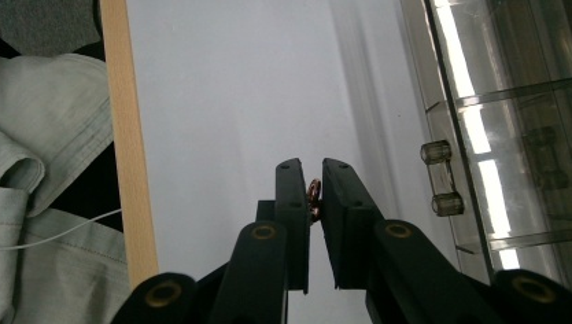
Which one is more distant from the lens: the spot at 89,143 or the spot at 159,231?
Answer:
The spot at 89,143
Which one is more distant from the lens: the spot at 360,80 or the spot at 361,217?
Answer:
The spot at 360,80
Which one is more distant from the lens: the spot at 383,261 or the spot at 305,140?
Answer:
The spot at 305,140
Is the spot at 233,92 less than 280 mm from the camera? True or false?
Answer:
True
